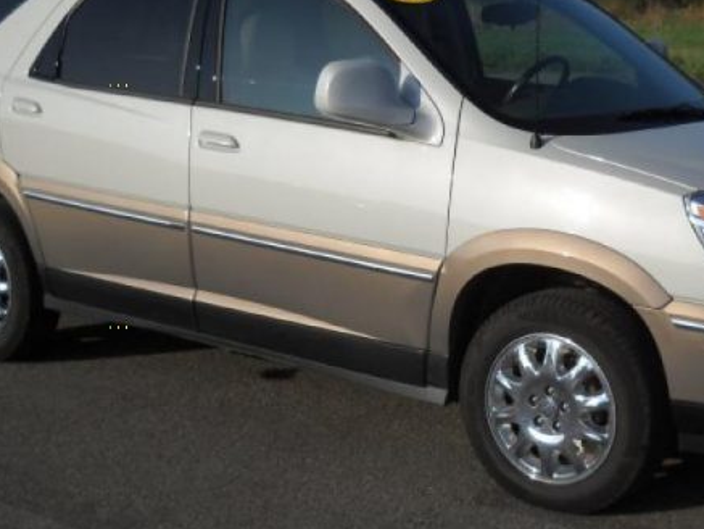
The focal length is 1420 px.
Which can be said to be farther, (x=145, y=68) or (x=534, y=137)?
(x=145, y=68)

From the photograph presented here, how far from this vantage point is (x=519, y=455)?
4.93 metres

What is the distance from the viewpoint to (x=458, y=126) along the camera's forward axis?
5.07 metres

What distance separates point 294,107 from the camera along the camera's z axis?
5.53 m

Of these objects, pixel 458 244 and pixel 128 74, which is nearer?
pixel 458 244

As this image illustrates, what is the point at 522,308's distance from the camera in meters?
4.87

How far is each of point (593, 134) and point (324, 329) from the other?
126 centimetres

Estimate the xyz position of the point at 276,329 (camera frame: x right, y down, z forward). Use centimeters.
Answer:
(-29, 25, 560)

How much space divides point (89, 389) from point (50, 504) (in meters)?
1.35

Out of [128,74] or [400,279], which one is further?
[128,74]

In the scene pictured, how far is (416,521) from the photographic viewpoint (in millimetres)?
4801

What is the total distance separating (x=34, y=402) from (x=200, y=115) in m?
1.46

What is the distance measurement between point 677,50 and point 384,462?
21232 millimetres

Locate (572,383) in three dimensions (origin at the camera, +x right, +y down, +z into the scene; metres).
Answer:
(0.75, 0.40, 4.78)

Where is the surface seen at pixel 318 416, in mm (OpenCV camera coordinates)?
(-138, 628, 5901)

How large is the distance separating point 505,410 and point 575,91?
1.34 meters

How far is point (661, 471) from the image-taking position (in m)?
5.22

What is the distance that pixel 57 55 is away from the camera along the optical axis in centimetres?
640

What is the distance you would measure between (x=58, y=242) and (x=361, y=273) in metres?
1.71

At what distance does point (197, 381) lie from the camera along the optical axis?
252 inches

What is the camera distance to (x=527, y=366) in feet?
16.0
